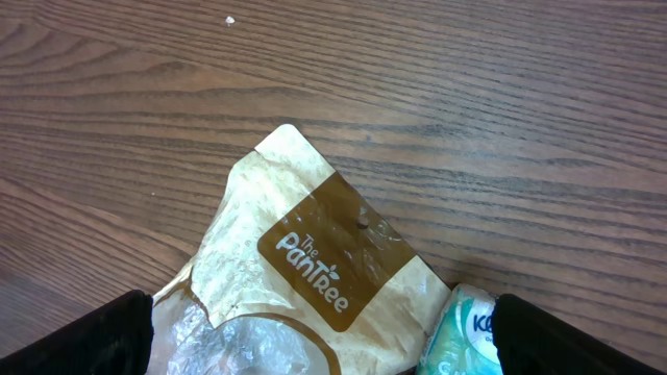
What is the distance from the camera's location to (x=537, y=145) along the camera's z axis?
185 millimetres

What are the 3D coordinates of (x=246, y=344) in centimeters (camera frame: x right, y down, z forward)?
(-4.7, 8.8, 18.7)

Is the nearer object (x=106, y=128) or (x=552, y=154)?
(x=552, y=154)

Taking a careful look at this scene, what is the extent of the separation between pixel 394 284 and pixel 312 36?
0.527 ft

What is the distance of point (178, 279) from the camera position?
21.2 centimetres

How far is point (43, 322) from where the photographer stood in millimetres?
262

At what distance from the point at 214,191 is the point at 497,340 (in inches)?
7.42

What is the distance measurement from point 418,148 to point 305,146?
6.8 cm

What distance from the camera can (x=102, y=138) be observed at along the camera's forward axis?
0.247 meters

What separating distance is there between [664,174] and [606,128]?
0.036 meters

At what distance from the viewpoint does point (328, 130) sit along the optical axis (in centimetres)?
21.1

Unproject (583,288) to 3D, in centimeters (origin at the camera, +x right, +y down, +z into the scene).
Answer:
(13.7, 5.5, 18.1)

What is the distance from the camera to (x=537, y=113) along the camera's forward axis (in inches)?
7.29

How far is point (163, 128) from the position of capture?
0.776 feet

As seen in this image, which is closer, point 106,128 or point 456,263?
point 456,263

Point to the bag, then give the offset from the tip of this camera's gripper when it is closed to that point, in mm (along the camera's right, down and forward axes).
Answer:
(313, 260), offset (-9, 7, 95)

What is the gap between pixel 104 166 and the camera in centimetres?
24.8

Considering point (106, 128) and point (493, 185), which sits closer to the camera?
point (493, 185)
